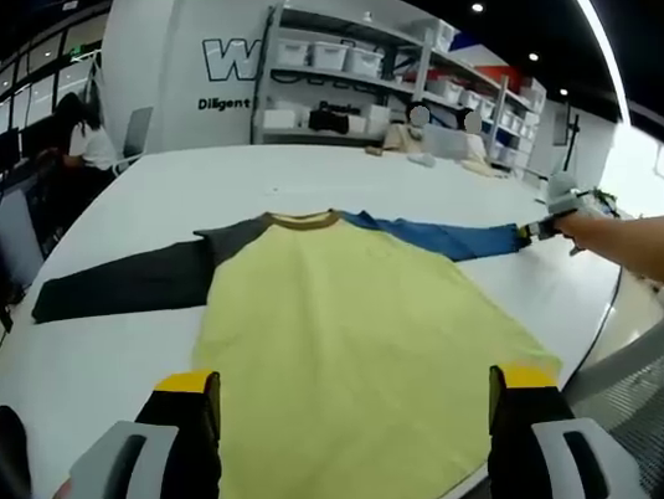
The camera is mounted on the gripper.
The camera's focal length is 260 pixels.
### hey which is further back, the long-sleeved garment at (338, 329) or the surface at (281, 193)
the surface at (281, 193)

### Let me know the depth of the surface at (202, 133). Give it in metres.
roughly 2.211 metres

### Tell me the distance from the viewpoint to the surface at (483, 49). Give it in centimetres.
roughly 281.6 centimetres

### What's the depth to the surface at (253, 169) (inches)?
roughly 27.8 inches

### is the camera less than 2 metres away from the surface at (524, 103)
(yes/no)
no

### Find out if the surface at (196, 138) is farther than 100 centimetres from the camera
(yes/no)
yes

